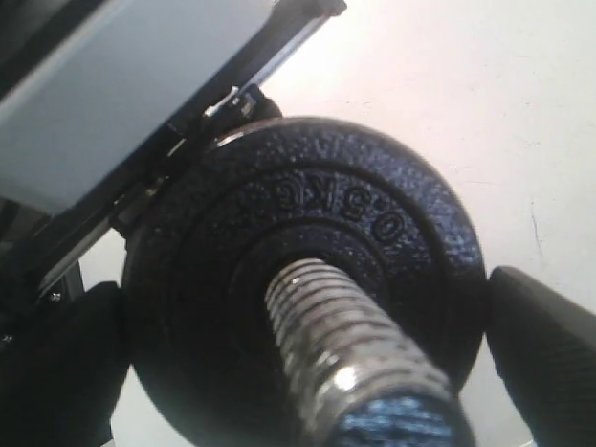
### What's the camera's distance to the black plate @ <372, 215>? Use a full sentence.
The distance between the lens and the black plate @ <372, 215> is 9.9cm.

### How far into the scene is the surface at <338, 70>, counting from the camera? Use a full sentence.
Along the camera's viewing axis, the surface at <338, 70> is 45.1cm out.

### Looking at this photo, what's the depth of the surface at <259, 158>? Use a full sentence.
From where the picture was taken, the surface at <259, 158> is about 9.5cm away.

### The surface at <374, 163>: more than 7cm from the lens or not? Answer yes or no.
Yes

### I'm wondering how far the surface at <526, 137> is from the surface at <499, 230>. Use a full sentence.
The estimated distance from the surface at <526, 137> to the surface at <499, 230> is 7.4cm.

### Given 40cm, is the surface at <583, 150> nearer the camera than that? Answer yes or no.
Yes

